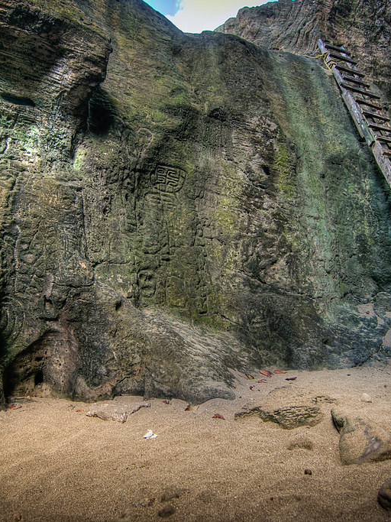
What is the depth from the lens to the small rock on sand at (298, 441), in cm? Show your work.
Opposite edges: (287, 445), (314, 445)
Real span across the view ≈ 14.1 cm
Span in pixels = 314 - 287 = 27 px
Focal length ≈ 390 px
Depth = focal length * real span / span in pixels = 390 * 14.1 / 27 = 203.7 cm
